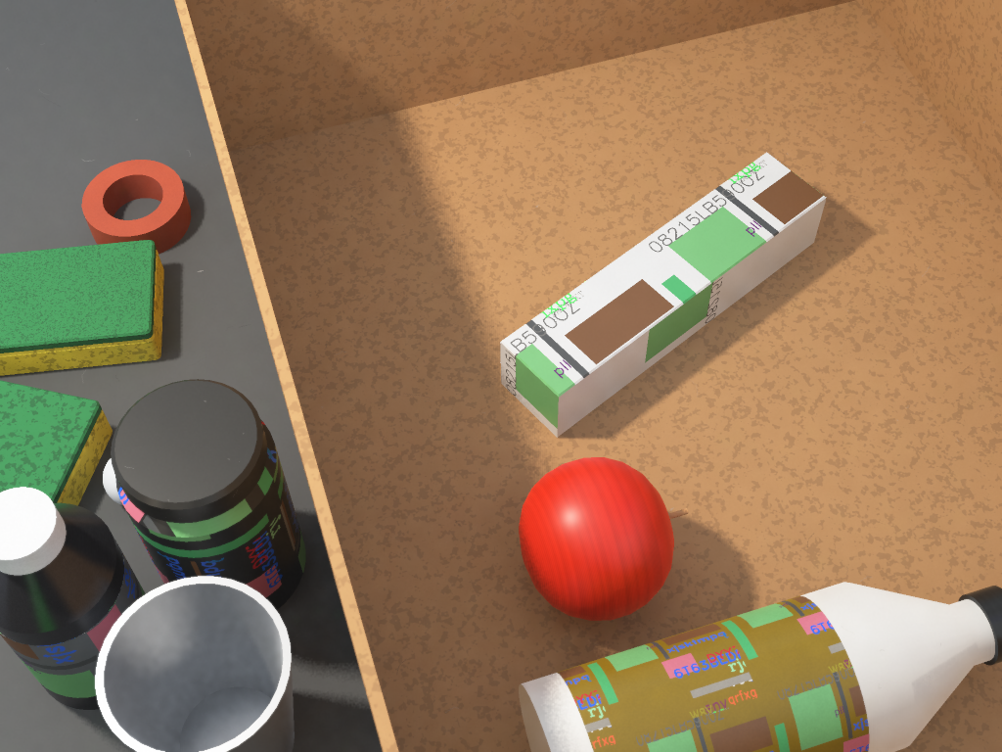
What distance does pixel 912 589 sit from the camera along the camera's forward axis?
606 mm

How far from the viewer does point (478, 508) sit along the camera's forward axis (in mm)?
632

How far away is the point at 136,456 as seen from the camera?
52.2 cm

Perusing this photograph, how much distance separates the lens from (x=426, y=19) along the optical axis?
72.6 cm

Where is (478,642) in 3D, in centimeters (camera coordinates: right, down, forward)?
(-1.0, 11.7, 59.5)

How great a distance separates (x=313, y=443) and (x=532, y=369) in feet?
0.372

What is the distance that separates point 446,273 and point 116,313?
0.550 feet

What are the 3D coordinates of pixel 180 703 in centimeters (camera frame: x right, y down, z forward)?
(-13.5, 13.8, 56.9)

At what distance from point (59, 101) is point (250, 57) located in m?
0.147

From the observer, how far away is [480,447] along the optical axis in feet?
2.134

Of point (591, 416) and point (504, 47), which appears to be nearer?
point (591, 416)

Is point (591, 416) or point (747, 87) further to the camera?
point (747, 87)

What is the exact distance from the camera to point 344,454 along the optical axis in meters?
0.649

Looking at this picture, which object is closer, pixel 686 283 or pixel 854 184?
pixel 686 283

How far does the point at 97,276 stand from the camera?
683 millimetres

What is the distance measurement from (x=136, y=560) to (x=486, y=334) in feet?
0.665

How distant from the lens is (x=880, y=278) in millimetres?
703
